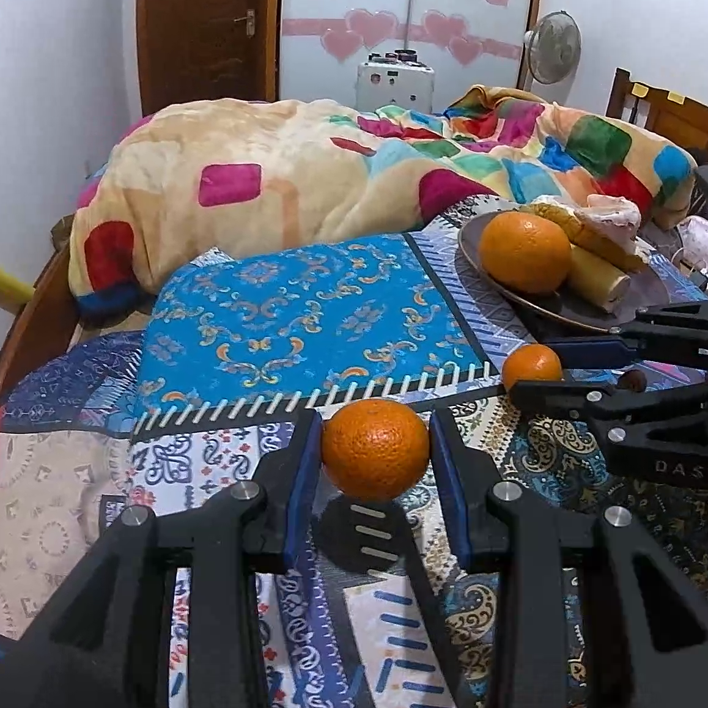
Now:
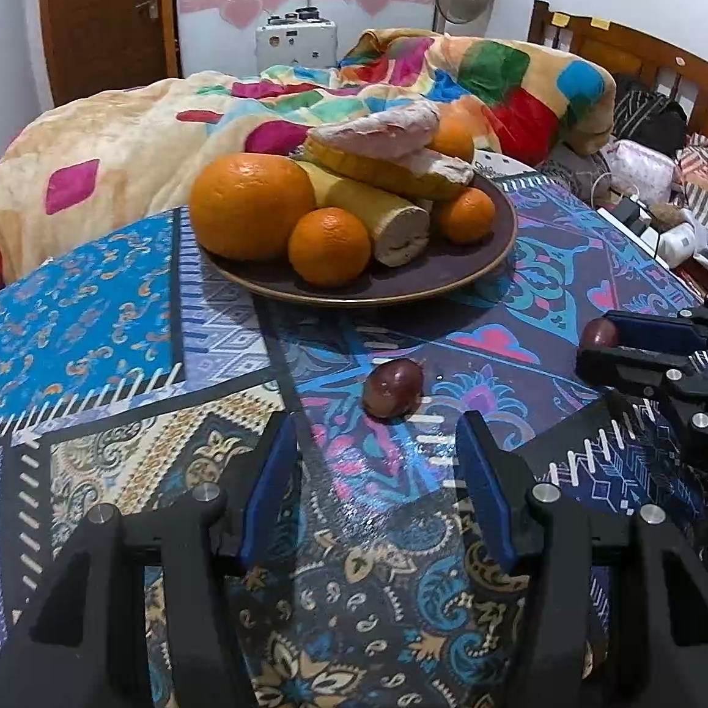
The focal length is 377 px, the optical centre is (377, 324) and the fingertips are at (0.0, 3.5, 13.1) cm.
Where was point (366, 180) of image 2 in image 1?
[594, 251]
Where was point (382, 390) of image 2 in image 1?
[631, 387]
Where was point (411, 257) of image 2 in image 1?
[615, 308]
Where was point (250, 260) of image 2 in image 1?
[535, 293]
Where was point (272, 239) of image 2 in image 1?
[555, 283]
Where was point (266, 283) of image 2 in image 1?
[556, 312]
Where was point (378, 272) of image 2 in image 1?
[605, 315]
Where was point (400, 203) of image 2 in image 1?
[618, 272]
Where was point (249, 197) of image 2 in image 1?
[551, 250]
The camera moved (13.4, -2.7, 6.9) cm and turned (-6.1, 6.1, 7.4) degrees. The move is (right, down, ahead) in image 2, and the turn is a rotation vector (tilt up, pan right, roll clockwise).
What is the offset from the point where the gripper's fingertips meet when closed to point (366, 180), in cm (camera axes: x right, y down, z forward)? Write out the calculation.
Match in image 1: (594, 251)
Lens distortion: too large to triangulate
Depth by eye ≈ 19.0 cm
Right of the camera ≈ -0.6 cm
Down from the camera ≈ -7.7 cm
From the fingertips = (right, down, depth) - fingertips = (-0.6, -7.7, 19.0) - (0.0, 3.5, 13.1) = (-0.6, -11.2, 5.9) cm
Would the fingertips close on that exact spot? no
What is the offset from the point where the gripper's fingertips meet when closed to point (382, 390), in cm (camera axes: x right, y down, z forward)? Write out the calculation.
Match in image 1: (631, 387)
Lens distortion: too large to triangulate
Depth by eye ≈ 13.8 cm
Right of the camera = (x - centre x) * depth / focal length = (382 - 377) * 13.8 / 377 = 0.2 cm
Down from the camera = (y - centre y) * depth / focal length = (390 - 324) * 13.8 / 377 = 2.4 cm
From the fingertips = (right, down, depth) - fingertips = (0.2, 2.4, 13.8) - (0.0, 3.5, 13.1) = (0.2, -1.1, 0.7) cm
Would the fingertips close on that exact spot? maybe
